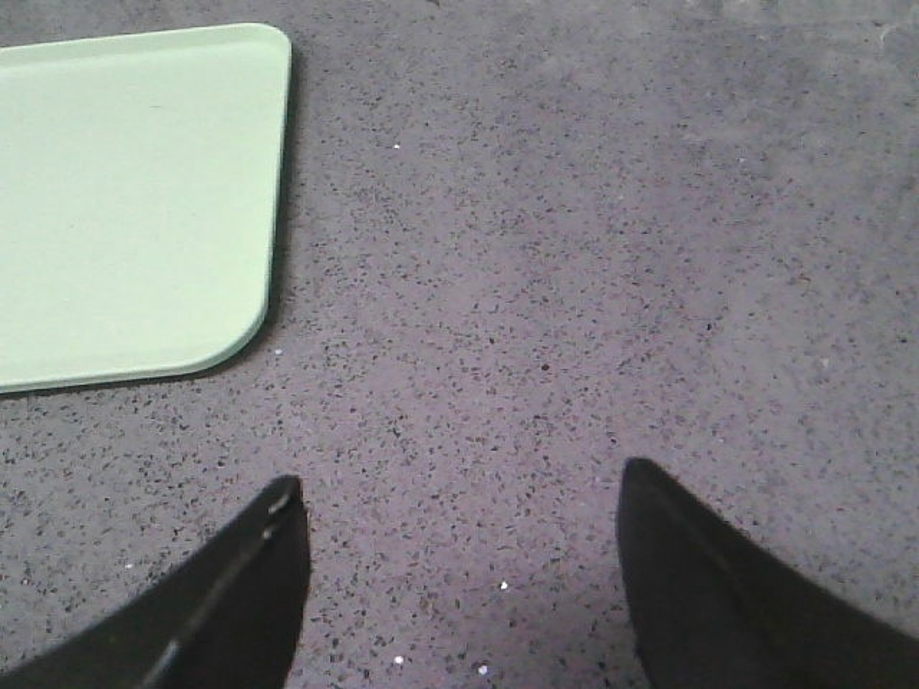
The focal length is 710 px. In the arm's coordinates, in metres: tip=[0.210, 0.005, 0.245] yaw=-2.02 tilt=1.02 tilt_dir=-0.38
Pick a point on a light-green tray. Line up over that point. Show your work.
Light-green tray: at (141, 139)
Spot straight below the gripper: below the picture
Offset right in the picture ~ -0.198 m
Offset up in the picture ~ 0.290 m
Picture right, in the arm's axes = (cos(yaw), sin(yaw)) = (cos(-2.02), sin(-2.02)) = (-0.434, -0.901)
Picture up, in the arm's axes = (-sin(yaw), cos(yaw)) = (0.901, -0.434)
Move = offset right * picture right + offset up * picture up = -0.198 * (-0.434, -0.901) + 0.290 * (0.901, -0.434) = (0.347, 0.053) m
New position = tip + move = (0.210, 0.005) + (0.347, 0.053) = (0.557, 0.058) m
Distance to move = sqrt(0.347**2 + 0.053**2) = 0.351 m
Lined up before the move (within 0.02 m)? 0.351 >= 0.02, so no
